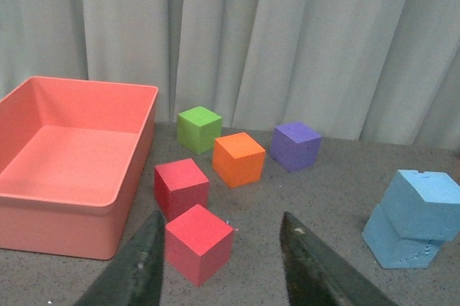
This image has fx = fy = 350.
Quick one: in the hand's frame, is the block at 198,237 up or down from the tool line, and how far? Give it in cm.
down by 20.6 centimetres
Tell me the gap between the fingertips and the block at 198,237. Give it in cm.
approximately 30.0 centimetres
